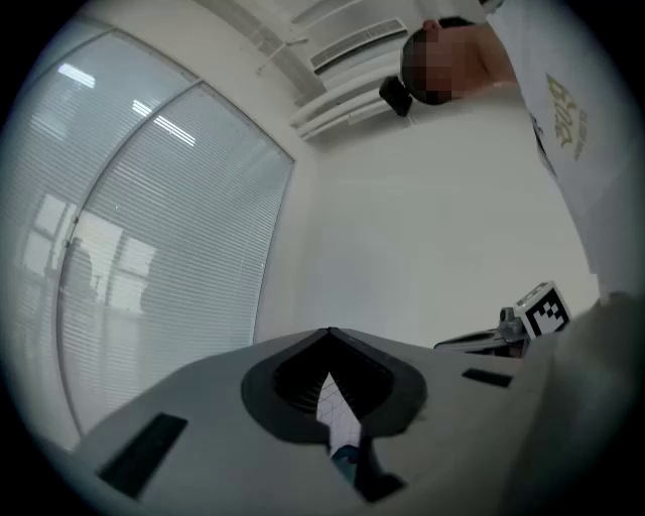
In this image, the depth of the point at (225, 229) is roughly 77.0 cm.
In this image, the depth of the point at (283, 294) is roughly 105.2 cm.
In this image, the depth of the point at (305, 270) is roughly 117.3 cm.
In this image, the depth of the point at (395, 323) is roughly 70.6 cm.
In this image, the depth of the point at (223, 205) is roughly 75.9 cm.
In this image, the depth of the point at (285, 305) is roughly 105.4 cm.
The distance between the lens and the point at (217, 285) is 71.1 cm.
